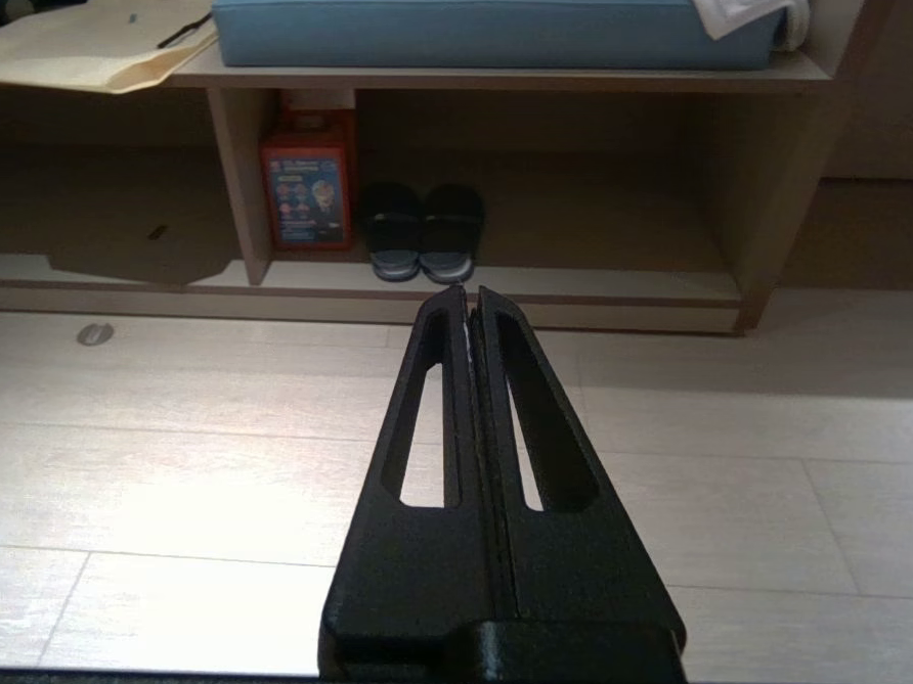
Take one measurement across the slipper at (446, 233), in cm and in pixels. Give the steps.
Real size: about 10.1 cm
Edges: (422, 231), (480, 237)
Size in pixels = sqrt((480 - 422)^2 + (237 - 231)^2) = 58 px
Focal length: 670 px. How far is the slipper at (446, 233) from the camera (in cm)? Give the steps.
Distance = focal length * real size / size in pixels = 670 * 10.1 / 58 = 116.7 cm
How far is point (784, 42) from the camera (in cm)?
85.6
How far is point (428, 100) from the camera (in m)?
1.372
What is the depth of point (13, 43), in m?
0.899
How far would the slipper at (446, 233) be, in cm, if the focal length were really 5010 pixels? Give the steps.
Distance = focal length * real size / size in pixels = 5010 * 10.1 / 58 = 872.4 cm
